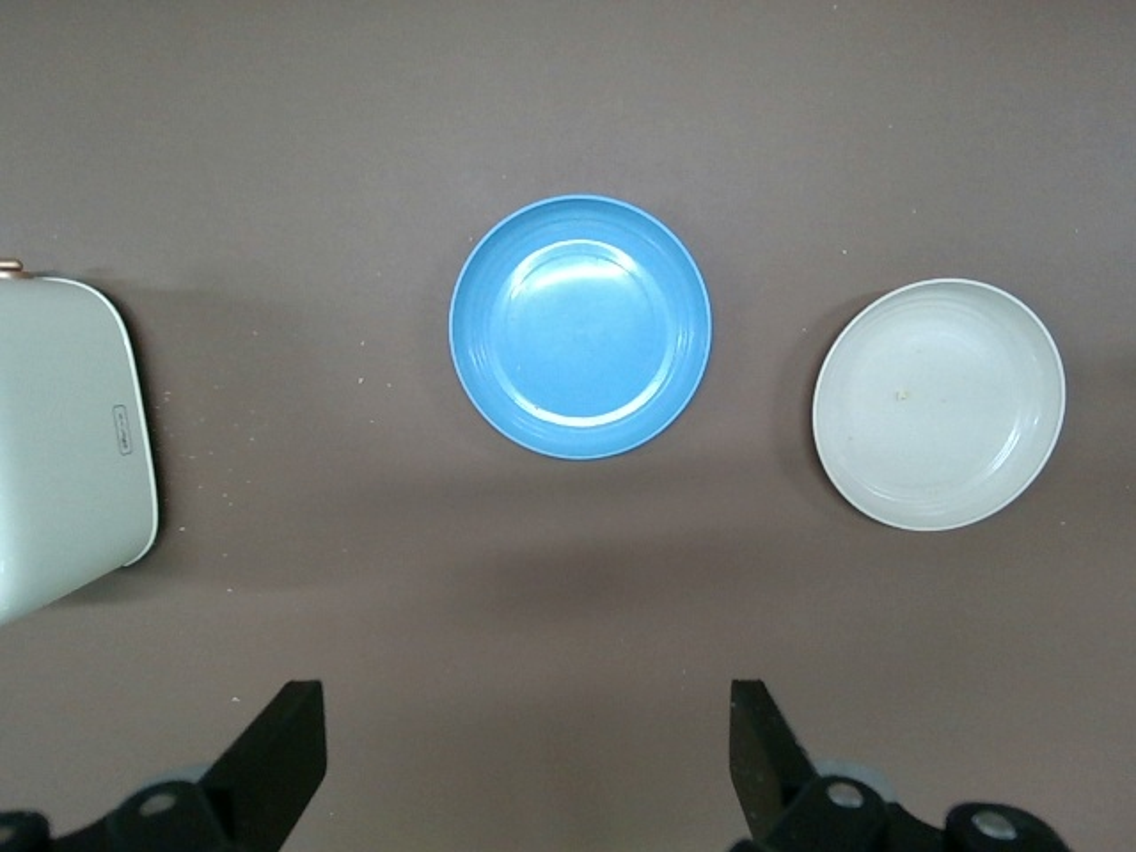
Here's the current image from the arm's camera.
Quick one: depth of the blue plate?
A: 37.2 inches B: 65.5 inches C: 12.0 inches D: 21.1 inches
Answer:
D: 21.1 inches
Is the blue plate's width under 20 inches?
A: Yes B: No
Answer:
A: Yes
